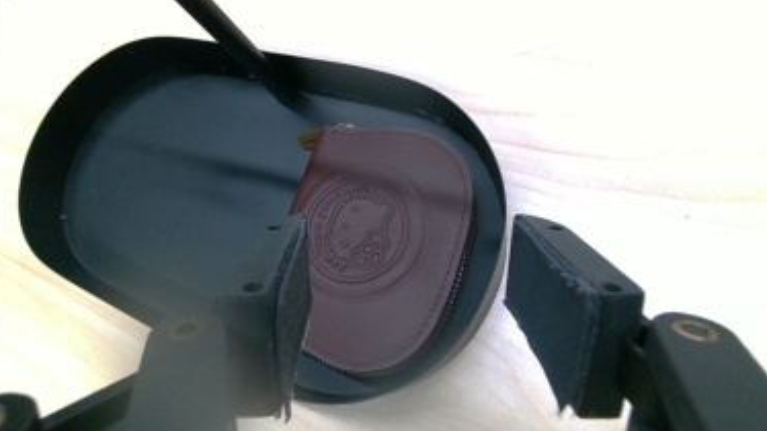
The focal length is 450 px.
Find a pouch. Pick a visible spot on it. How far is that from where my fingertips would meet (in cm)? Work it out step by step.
Where the fingertips would meet: pixel (405, 247), depth ≈ 11.2 cm
Pouch: pixel (388, 230), depth ≈ 18.8 cm
Ahead = object depth - fingertip depth = 18.8 - 11.2 = 7.6 cm
Right of the fingertips ≈ -0.1 cm
Down from the fingertips ≈ -0.2 cm
Distance = √(ahead² + right² + down²) = √(7.6² + (-0.1)² + (-0.2)²) = 7.6 cm
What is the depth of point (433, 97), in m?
0.21
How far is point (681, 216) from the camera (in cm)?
18.2
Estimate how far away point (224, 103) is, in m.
0.28
